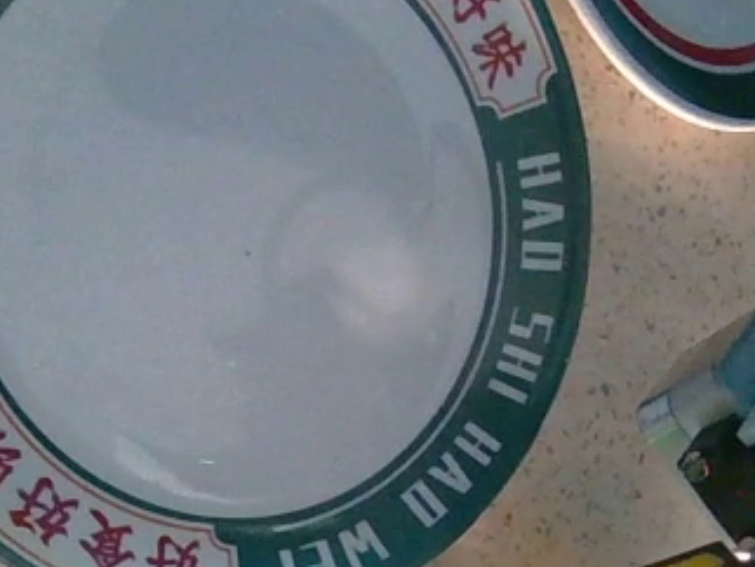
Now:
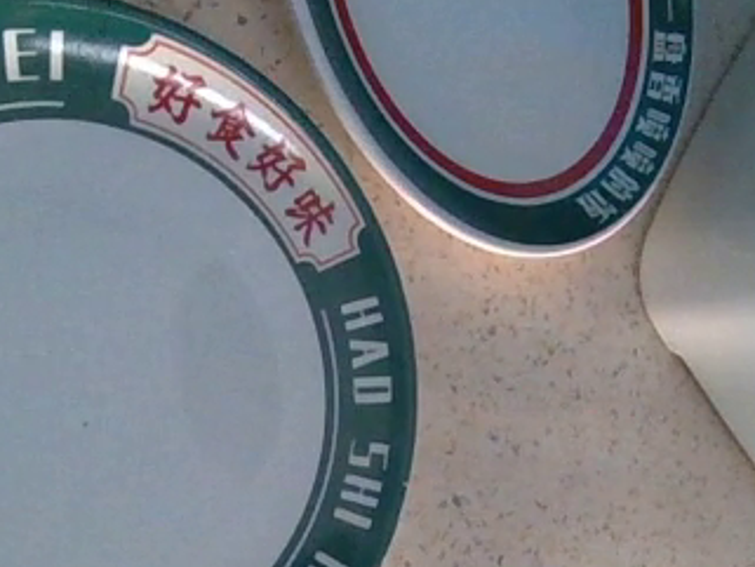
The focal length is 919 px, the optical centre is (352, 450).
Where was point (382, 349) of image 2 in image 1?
[557, 212]
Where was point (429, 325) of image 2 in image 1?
[600, 195]
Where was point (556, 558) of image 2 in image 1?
hidden
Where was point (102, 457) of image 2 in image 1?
[260, 291]
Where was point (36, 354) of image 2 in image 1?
[204, 169]
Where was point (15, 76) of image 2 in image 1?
out of view
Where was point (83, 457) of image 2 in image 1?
[242, 288]
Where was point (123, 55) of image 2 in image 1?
out of view
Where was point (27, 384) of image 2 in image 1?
[192, 201]
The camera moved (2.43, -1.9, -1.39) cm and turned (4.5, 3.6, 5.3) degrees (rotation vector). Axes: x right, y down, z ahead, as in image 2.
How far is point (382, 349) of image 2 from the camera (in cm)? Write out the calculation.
In image 1: (557, 212)
Lens distortion: small
Corrected for the turn = (557, 212) rotated by (-4.5, -3.6, -5.3) degrees = (475, 275)
Shift in x = 475 − 382 = 93 px
Pixels from centre = 475 − 352 = 123 px
Depth = (focal length × move right − pixels from centre × move ahead) ÷ shift = (919 × 2.43 − 123 × (-1.39)) ÷ 93 = (2233.17 − (-170.97)) ÷ 93 = 2404.14 ÷ 93 = 25.9 cm
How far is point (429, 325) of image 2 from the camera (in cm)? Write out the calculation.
In image 1: (600, 195)
Lens distortion: small
Corrected for the turn = (600, 195) rotated by (-4.5, -3.6, -5.3) degrees = (515, 256)
Shift in x = 515 − 429 = 86 px
Pixels from centre = 515 − 352 = 163 px
Depth = (focal length × move right − pixels from centre × move ahead) ÷ shift = (919 × 2.43 − 163 × (-1.39)) ÷ 86 = (2233.17 − (-226.57)) ÷ 86 = 2459.74 ÷ 86 = 28.6 cm
